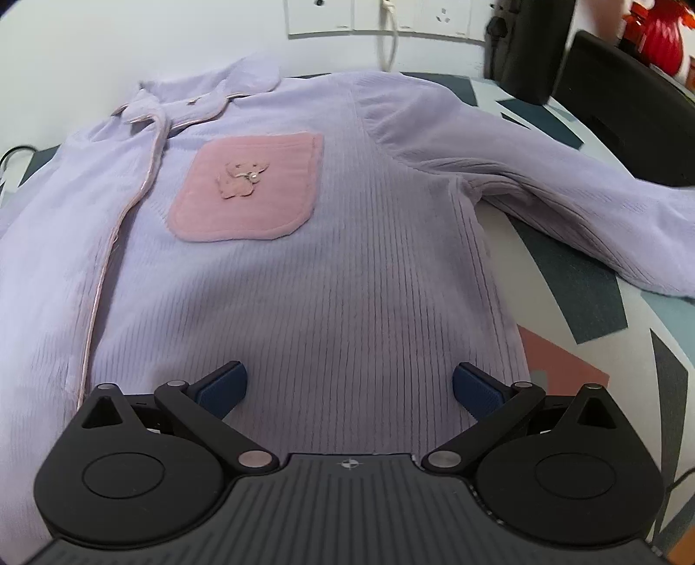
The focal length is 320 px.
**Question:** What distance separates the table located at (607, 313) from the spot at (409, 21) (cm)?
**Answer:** 43.4 cm

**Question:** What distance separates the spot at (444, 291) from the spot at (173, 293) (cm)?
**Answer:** 15.4 cm

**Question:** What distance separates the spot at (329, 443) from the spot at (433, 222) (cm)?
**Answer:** 14.8 cm

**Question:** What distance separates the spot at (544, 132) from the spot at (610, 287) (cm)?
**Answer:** 24.0 cm

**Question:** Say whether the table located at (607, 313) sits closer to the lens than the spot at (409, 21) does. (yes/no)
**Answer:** Yes

